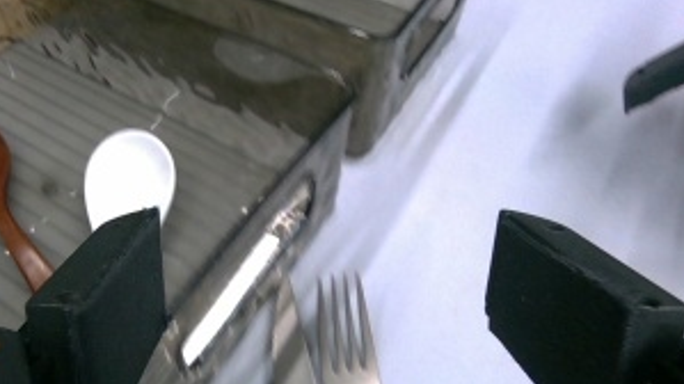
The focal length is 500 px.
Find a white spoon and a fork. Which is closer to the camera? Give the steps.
White spoon: at (131, 170), depth ≈ 24.3 cm
Fork: at (346, 344), depth ≈ 21.2 cm
Depths: 21.2 < 24.3
Closer to the camera: fork
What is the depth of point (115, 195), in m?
0.236
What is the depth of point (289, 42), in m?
0.232
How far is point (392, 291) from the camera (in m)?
0.227
